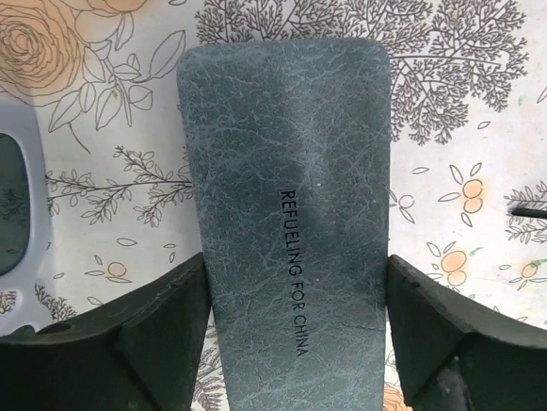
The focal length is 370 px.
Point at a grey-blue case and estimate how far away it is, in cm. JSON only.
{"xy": [283, 172], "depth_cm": 11.9}
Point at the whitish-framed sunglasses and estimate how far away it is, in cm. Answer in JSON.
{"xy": [14, 229], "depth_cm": 14.4}
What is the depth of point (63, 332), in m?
0.068
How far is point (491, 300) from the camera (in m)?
0.189
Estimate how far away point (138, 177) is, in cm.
14.8
